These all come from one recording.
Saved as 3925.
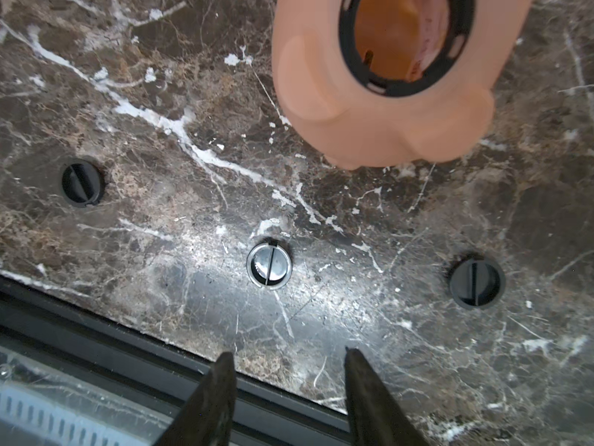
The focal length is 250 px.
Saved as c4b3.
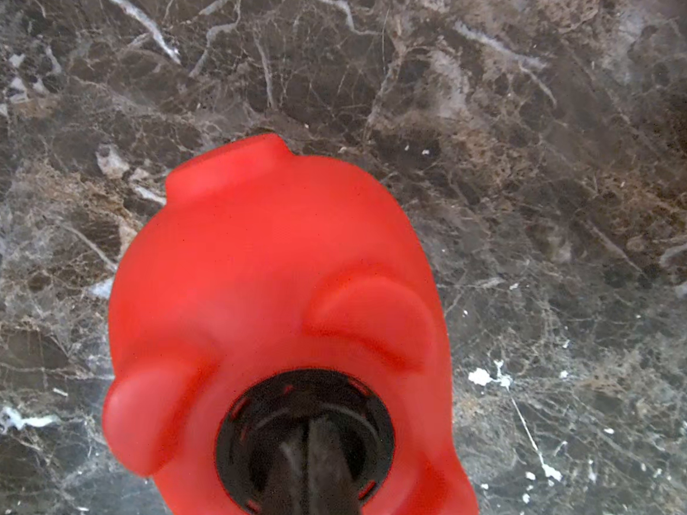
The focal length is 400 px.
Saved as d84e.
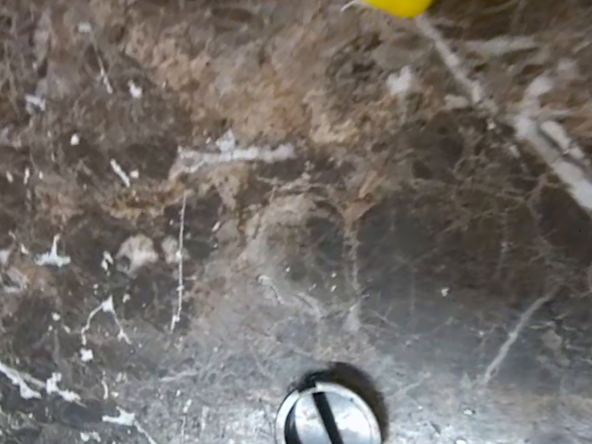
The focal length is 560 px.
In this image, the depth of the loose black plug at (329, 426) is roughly 19.0 centimeters.
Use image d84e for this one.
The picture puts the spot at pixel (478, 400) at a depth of 17.7 centimeters.
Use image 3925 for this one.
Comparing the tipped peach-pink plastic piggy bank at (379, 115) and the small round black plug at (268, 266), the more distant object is the small round black plug.
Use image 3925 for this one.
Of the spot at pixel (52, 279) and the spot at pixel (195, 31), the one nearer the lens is the spot at pixel (195, 31).
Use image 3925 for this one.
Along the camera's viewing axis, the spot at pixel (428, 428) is 20.8 centimeters out.
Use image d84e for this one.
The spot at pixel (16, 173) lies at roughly 22.6 centimeters from the camera.
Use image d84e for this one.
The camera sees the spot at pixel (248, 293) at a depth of 20.0 centimeters.
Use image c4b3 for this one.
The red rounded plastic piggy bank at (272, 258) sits 9.1 centimeters from the camera.
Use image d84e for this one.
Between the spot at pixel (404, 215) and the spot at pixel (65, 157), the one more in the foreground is the spot at pixel (404, 215).
